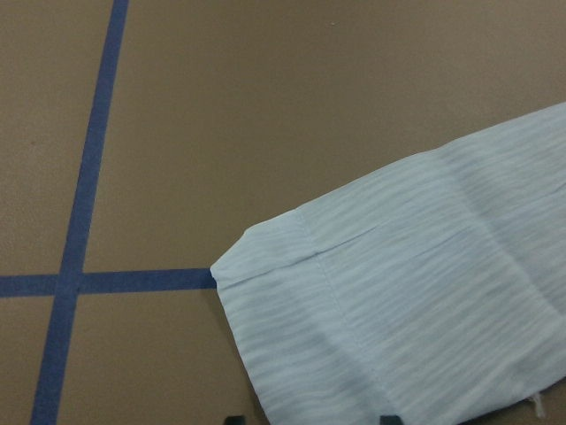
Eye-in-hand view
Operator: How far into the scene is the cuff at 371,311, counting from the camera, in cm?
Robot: 18.2 cm
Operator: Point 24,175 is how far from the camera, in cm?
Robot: 20.6 cm
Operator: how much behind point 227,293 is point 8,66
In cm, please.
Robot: 5.8 cm
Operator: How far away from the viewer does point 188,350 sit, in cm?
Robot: 17.3 cm
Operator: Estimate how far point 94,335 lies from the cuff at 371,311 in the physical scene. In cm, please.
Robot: 12.0 cm
